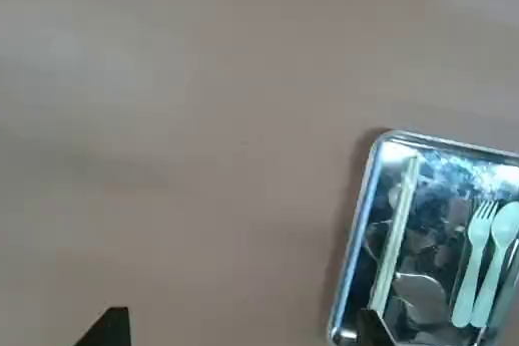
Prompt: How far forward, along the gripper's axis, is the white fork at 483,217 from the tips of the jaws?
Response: The forward distance from the fingertips along the gripper's axis to the white fork at 483,217 is 29.8 centimeters.

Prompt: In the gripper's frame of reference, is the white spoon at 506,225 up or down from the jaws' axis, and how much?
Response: For the arm to point straight at the white spoon at 506,225, its up/down shift in the tool frame is 2.9 centimeters down.

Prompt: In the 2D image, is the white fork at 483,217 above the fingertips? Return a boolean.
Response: True.

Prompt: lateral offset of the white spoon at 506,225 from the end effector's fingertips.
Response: The TCP must translate sideways to align with the white spoon at 506,225, by 28.1 centimeters to the right.

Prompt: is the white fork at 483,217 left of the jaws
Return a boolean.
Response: False

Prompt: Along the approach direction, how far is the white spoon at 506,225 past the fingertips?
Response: Projected onto the approach axis, the distance from the fingertips to the white spoon at 506,225 comes to 29.4 centimeters.

